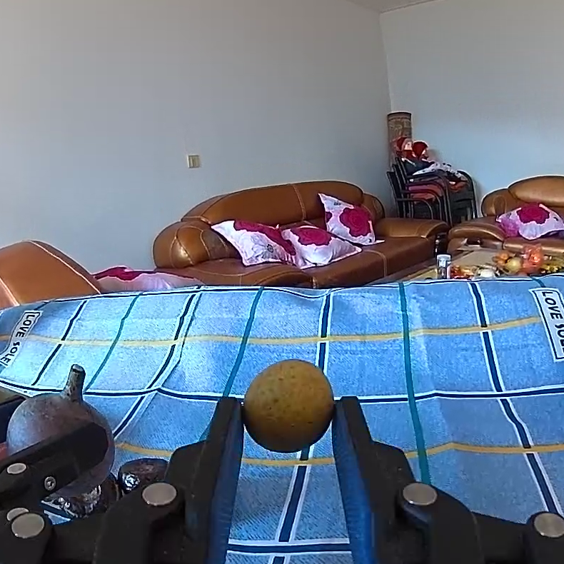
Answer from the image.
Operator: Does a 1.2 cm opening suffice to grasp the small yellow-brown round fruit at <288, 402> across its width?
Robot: Nope.
